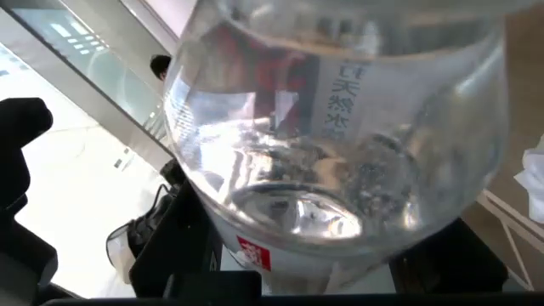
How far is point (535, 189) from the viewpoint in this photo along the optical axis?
1.266 feet

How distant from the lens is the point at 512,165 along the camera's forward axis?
20.85 inches

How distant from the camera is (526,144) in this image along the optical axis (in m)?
0.549

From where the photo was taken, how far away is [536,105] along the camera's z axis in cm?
59.8

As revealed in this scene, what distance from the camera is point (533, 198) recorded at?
0.389m

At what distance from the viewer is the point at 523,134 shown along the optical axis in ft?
1.873
